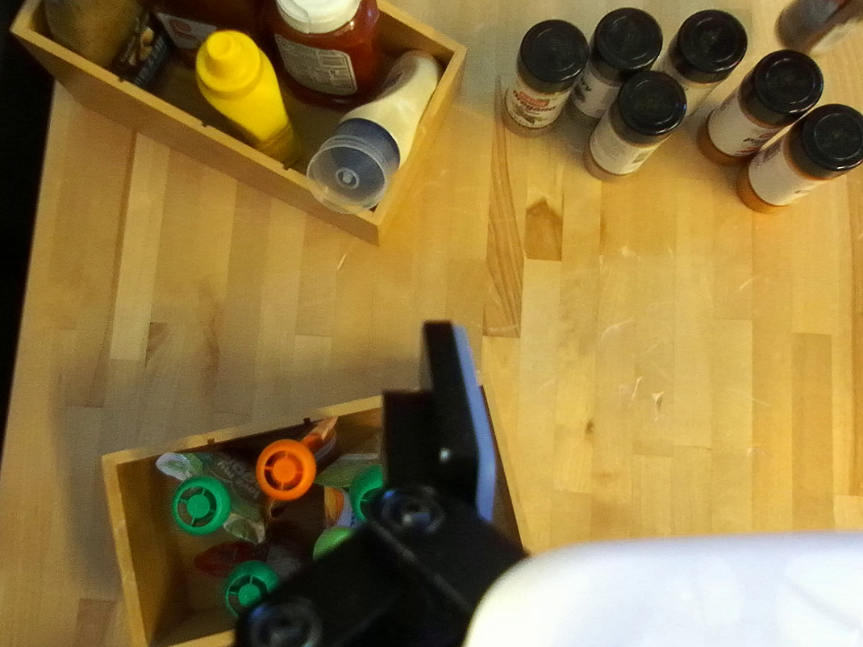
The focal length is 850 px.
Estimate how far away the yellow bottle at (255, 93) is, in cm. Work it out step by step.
Actual span ≈ 3.9 cm
Edges: (227, 117), (275, 77)
Span in pixels = √((275 − 227)² + (117 − 77)²) = 62 px
Depth = focal length × actual span / span in pixels = 850 × 3.9 / 62 = 53.5 cm
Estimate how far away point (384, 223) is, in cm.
61.2
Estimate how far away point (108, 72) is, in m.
0.563
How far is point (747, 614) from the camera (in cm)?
7.4
